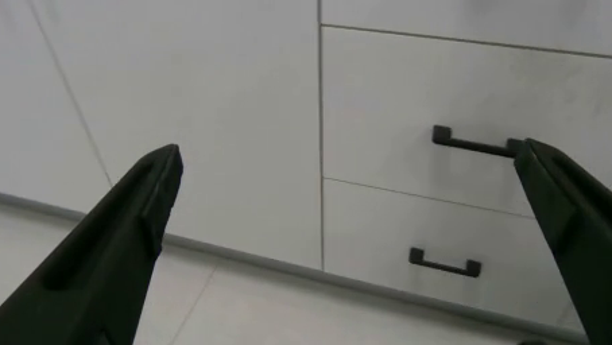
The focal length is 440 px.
[request] Which would the camera see as farther away: the drawers @ (x=526, y=99) or point (x=76, y=42)? Tell me briefly.
[reply] My answer is point (x=76, y=42).
[request] what depth is point (x=189, y=196) at
Tell me briefly.
[reply] I'd say 70.1 cm.
[request] What's the depth of point (x=316, y=64) in this frame? Tell me briefly.
[reply] Point (x=316, y=64) sits about 50.1 cm away.
[request] Looking at this photo, what's the depth of point (x=246, y=92)? Tell me briefly.
[reply] About 55.2 cm.
[request] What distance separates point (x=316, y=64) from the drawers @ (x=526, y=99)? Tell me briefly.
[reply] Roughly 22.7 cm.
